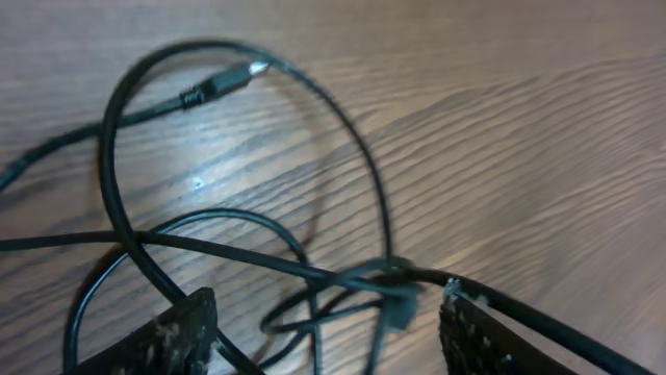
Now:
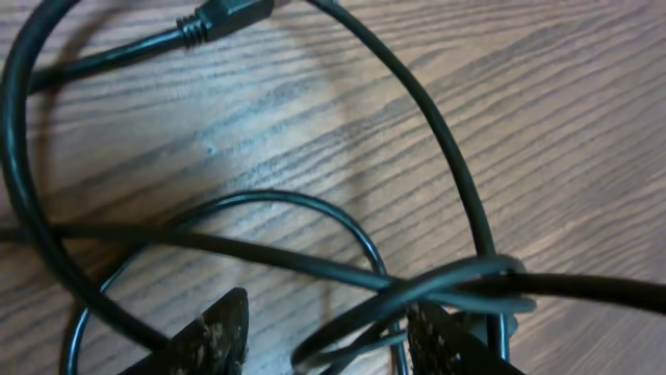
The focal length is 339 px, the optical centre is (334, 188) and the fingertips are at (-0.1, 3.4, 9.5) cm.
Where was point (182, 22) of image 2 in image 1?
[183, 94]
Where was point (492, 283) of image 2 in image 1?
[391, 276]
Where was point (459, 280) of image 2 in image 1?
[365, 272]
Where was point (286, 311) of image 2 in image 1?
[252, 306]
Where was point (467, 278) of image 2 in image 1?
[371, 271]
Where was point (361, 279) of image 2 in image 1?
[301, 271]
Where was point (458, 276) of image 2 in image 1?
[365, 269]
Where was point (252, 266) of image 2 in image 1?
[225, 271]
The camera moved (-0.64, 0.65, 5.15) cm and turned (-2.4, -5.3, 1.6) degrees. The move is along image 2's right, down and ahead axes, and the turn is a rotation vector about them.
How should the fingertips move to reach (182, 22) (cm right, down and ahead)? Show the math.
In image 1: (183, 94)
Lens distortion: small
With the camera's turn undone = (183, 94) rotated by (2.4, 5.3, -1.6) degrees = (215, 86)
Disparity in y = 86 - 22 = 64 px
Pixels from centre = 86 - 188 = -102 px
Depth = (focal length * move down - pixels from centre * move ahead) / disparity = (339 * 0.65 - (-102) * 5.15) / 64 = (220.35 - (-525.3)) / 64 = 745.65 / 64 = 11.7 cm
Right of the camera = (x - centre x) * depth / focal length = (182 - 334) * 11.7 / 339 = -5.2 cm
Down from the camera = (y - centre y) * depth / focal length = (22 - 188) * 11.7 / 339 = -5.7 cm
Offset = (right, down, depth) - fingertips = (-5.2, -5.7, 11.7) - (-0.1, 3.4, 9.5) = (-5.1, -9.1, 2.2) cm
Between the fingers? no
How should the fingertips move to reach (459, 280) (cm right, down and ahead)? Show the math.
In image 1: (365, 272)
Lens distortion: small
With the camera's turn undone = (365, 272) rotated by (2.4, 5.3, -1.6) degrees = (399, 257)
Disparity in x = 399 - 459 = -60 px
Pixels from centre = 399 - 334 = 65 px
Depth = (focal length * move right - pixels from centre * move ahead) / disparity = (339 * (-0.64) - 65 * 5.15) / (-60) = (-216.96 - 334.75) / (-60) = -551.71 / (-60) = 9.2 cm
Right of the camera = (x - centre x) * depth / focal length = (459 - 334) * 9.2 / 339 = 3.4 cm
Down from the camera = (y - centre y) * depth / focal length = (280 - 188) * 9.2 / 339 = 2.5 cm
Offset = (right, down, depth) - fingertips = (3.4, 2.5, 9.2) - (-0.1, 3.4, 9.5) = (3.5, -0.9, -0.3) cm
Between the fingers? maybe
